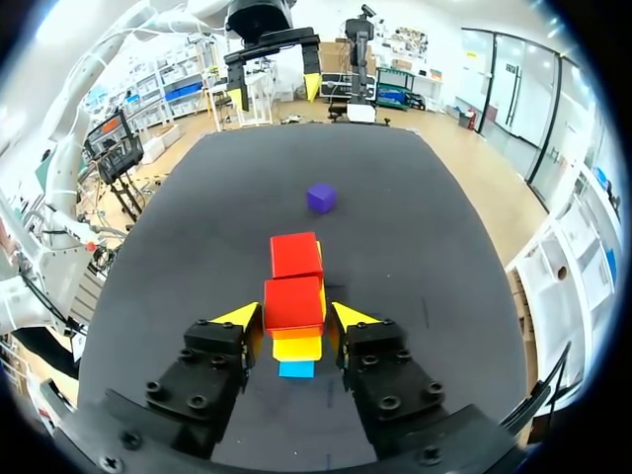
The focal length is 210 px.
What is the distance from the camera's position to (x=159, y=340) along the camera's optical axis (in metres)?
0.188

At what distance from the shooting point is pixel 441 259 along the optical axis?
245mm

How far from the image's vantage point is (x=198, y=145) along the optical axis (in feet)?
1.716

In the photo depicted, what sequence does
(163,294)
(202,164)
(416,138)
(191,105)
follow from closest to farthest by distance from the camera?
(163,294) < (202,164) < (416,138) < (191,105)

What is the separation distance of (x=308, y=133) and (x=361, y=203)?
11.43 inches

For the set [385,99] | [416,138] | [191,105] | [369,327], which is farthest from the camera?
[191,105]

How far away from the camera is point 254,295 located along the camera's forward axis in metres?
0.232

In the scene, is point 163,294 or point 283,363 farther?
point 163,294

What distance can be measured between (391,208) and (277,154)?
269mm

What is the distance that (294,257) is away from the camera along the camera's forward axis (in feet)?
0.412

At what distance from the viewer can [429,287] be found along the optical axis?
8.71 inches

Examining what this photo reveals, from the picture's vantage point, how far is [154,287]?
0.237 m

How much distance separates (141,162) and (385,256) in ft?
10.540

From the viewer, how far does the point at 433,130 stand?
244.5 centimetres

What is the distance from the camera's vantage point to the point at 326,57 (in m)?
2.571

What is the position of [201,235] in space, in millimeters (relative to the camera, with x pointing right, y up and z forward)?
(-156, -8, 297)

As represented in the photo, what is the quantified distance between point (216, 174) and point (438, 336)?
1.551ft

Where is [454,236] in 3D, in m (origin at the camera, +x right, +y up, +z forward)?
(0.241, -0.010, 0.269)

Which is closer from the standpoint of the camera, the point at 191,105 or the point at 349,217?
the point at 349,217

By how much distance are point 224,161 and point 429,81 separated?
467.2cm

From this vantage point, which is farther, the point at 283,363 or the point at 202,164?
the point at 202,164

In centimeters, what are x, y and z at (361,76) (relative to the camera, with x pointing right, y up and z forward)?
(64.9, 169.5, 177.5)

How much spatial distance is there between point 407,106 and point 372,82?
2.744 feet
